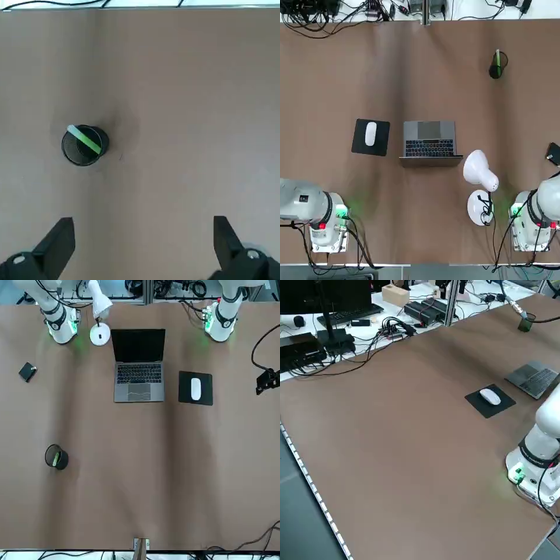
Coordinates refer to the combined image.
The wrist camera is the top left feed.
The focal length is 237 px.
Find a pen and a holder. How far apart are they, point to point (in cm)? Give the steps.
Pen: at (85, 140), depth ≈ 52.7 cm
Holder: at (78, 154), depth ≈ 57.6 cm
Offset across the image ≈ 4.7 cm
Depth offset = 57.6 − 52.7 = 4.9 cm
Straight-line distance = √(offset across the image² + depth offset²) = √(4.7² + 4.9²) = 6.8 cm
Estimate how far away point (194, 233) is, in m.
0.613
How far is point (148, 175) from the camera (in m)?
0.610
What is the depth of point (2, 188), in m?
0.607
